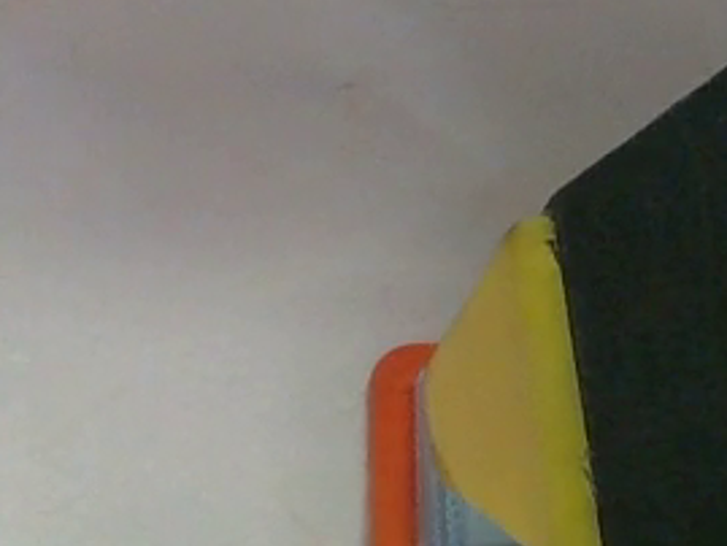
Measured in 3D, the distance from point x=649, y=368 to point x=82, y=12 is 13.3 cm.
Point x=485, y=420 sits 11.3 cm from the camera.
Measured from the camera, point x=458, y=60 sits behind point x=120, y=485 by 3.4 cm.
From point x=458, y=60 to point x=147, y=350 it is 8.0 cm.
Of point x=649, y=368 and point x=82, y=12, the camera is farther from point x=82, y=12.
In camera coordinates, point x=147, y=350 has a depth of 17.7 cm.
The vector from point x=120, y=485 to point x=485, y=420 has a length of 8.0 cm.
